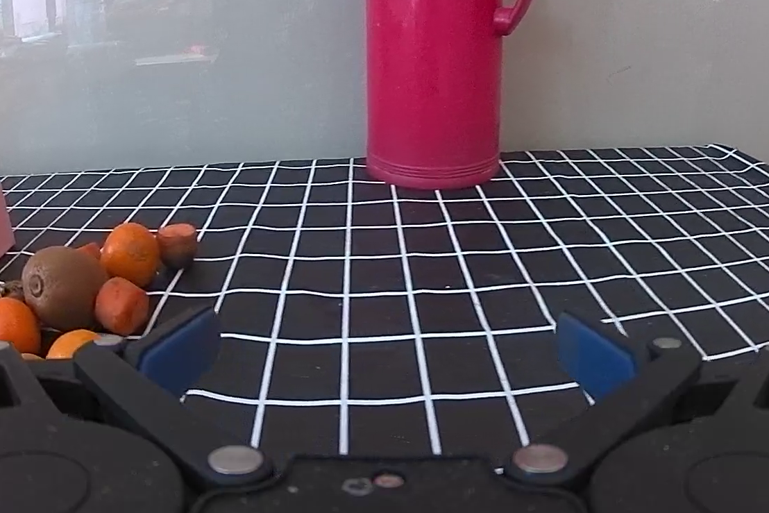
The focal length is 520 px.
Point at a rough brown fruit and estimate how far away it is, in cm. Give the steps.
Position in the image: (176, 239)
Endpoints: (174, 224), (183, 268)
Apparent size = sqrt((183 - 174)^2 + (268 - 224)^2) = 45 px
Actual size ≈ 2.9 cm
Depth = focal length * actual size / apparent size = 520 * 2.9 / 45 = 33.5 cm
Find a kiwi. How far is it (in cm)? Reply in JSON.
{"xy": [60, 280], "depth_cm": 22.5}
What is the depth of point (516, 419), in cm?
20.4
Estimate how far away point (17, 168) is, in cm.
53.2
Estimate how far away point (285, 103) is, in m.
0.536
